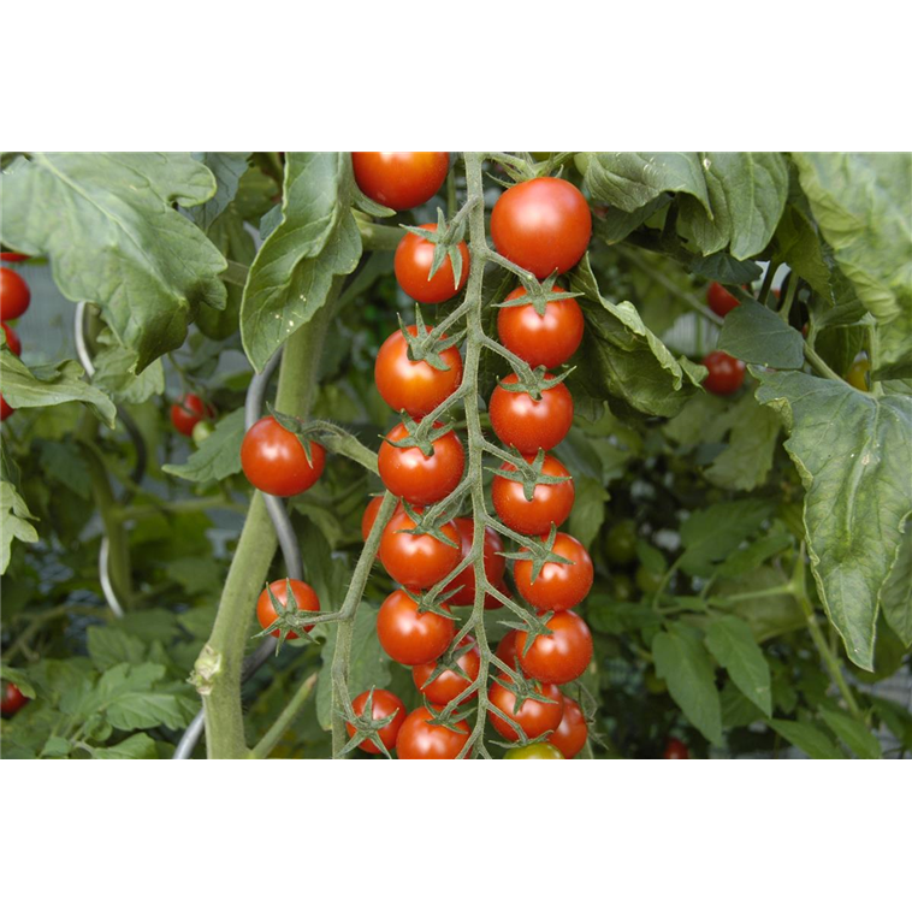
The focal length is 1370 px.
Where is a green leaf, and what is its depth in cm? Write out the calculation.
Location: (301, 253)
Endpoints: (255, 368), (339, 152)
Span in the image = √((339 - 255)² + (368 - 152)²) = 232 px
Real span ≈ 7.0 cm
Depth = focal length × real span / span in the image = 1370 × 7.0 / 232 = 41.3 cm
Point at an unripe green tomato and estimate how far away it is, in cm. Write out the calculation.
Location: (534, 752)
Endpoints: (504, 753), (561, 752)
Span in the image = √((561 - 504)² + (753 - 752)²) = 57 px
Real span ≈ 1.9 cm
Depth = focal length × real span / span in the image = 1370 × 1.9 / 57 = 45.7 cm
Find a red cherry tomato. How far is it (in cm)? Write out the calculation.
Location: (400, 176)
Endpoints: (355, 177), (445, 176)
Span in the image = √((445 - 355)² + (177 - 176)²) = 90 px
Real span ≈ 2.9 cm
Depth = focal length × real span / span in the image = 1370 × 2.9 / 90 = 44.1 cm
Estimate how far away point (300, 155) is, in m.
0.41
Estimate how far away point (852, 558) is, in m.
0.43
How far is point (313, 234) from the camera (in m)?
0.41
